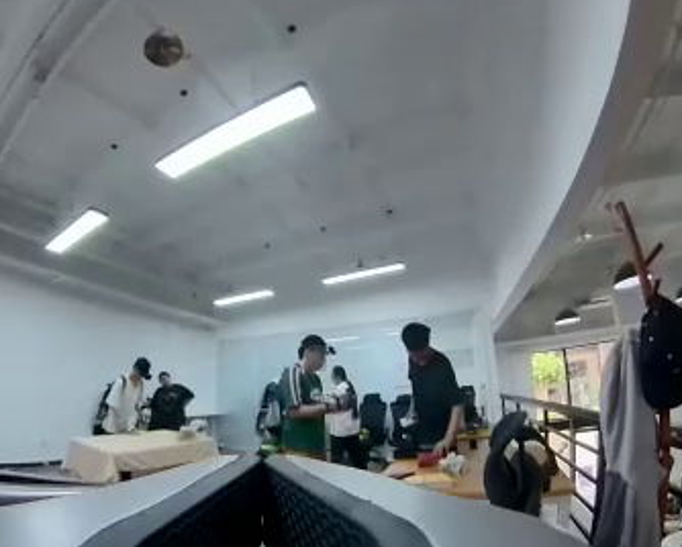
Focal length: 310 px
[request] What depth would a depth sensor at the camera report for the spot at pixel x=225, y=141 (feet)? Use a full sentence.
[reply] The range from the camera to the spot at pixel x=225, y=141 is 5.8 ft.
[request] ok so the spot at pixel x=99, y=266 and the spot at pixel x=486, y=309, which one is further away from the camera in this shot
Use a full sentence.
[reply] Comparing the spot at pixel x=486, y=309 and the spot at pixel x=99, y=266, the more distant object is the spot at pixel x=486, y=309.
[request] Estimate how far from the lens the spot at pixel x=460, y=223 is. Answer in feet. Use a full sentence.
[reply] In camera coordinates, the spot at pixel x=460, y=223 has a depth of 16.4 ft.
